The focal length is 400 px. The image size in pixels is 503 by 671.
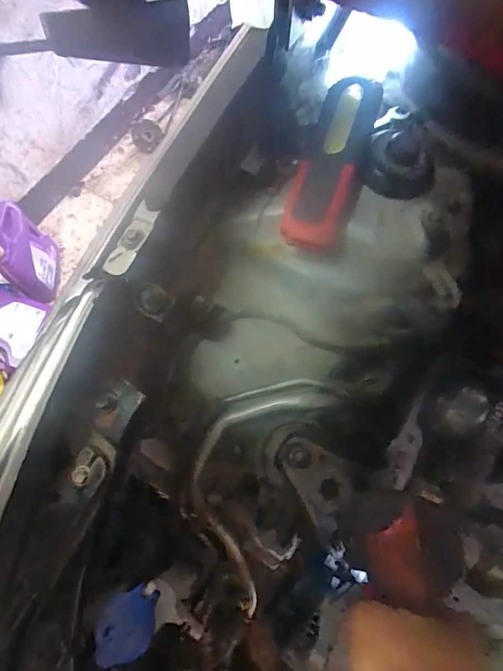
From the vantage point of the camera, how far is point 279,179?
41.6 cm

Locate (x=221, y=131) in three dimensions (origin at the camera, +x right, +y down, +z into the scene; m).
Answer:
(-0.028, -0.197, 0.386)

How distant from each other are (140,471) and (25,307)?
0.975 meters

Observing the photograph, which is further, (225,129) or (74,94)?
(74,94)

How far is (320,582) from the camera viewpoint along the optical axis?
0.528 meters

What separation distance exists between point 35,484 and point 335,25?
50.6 centimetres

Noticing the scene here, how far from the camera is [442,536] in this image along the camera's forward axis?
0.378m

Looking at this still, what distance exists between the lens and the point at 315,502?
402mm

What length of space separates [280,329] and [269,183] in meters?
0.180

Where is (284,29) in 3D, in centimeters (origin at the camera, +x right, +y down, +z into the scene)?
(2.5, -23.7, 31.0)

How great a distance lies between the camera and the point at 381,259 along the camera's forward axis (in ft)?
1.326

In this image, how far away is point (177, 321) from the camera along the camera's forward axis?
44.4cm

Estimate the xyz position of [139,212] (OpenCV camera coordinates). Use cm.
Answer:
(-10.4, -11.4, 37.1)

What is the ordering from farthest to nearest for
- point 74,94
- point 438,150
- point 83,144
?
point 83,144 > point 74,94 > point 438,150

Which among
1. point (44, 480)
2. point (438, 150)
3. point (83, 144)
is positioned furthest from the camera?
point (83, 144)

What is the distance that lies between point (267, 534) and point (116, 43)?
54.1 centimetres

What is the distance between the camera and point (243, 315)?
1.643 ft

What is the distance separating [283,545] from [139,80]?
69.62 inches

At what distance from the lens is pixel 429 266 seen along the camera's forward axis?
1.310 ft

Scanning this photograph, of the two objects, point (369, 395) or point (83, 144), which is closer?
point (369, 395)

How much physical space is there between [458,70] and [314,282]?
240 millimetres

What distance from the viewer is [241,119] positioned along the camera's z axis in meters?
0.377
